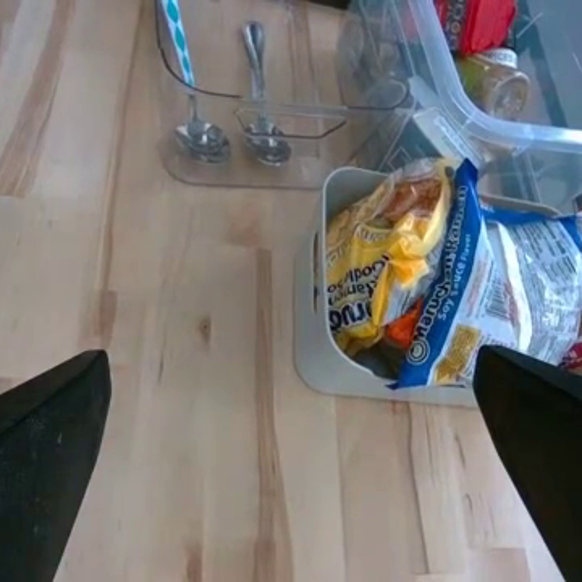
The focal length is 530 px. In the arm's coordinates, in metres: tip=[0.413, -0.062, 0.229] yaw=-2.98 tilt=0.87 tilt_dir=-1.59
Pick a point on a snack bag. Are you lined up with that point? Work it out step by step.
Snack bag: at (385, 233)
Where the gripper would land if it went straight down: (190, 501)
Error right in the picture: about 0.096 m
Error up in the picture: about 0.139 m
Picture right, in the arm's axes = (cos(yaw), sin(yaw)) = (cos(-2.98), sin(-2.98)) = (-0.987, -0.161)
Picture up, in the arm's axes = (-sin(yaw), cos(yaw)) = (0.161, -0.987)
Move = error right * picture right + error up * picture up = 0.096 * (-0.987, -0.161) + 0.139 * (0.161, -0.987) = (-0.072, -0.153) m
Target = tip + move = (0.413, -0.062) + (-0.072, -0.153) = (0.341, -0.215) m
Distance to move = sqrt((-0.072)^2 + (-0.153)^2) = 0.169 m
Lined up (within 0.02 m)? 0.169 >= 0.02, so no
